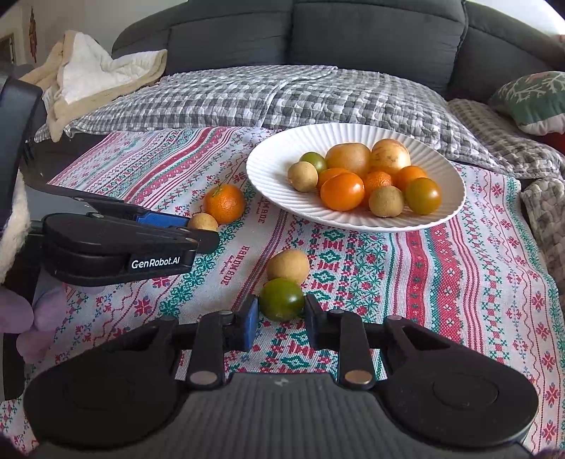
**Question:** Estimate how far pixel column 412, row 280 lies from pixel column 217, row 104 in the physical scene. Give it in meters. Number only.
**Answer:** 0.408

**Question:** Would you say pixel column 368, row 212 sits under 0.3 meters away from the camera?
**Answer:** Yes

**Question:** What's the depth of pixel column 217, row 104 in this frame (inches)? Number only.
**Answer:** 16.0

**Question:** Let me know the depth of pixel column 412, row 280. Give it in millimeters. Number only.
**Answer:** 173

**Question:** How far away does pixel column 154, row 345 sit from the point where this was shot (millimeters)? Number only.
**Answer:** 68

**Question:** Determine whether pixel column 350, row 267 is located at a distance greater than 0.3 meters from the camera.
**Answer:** No

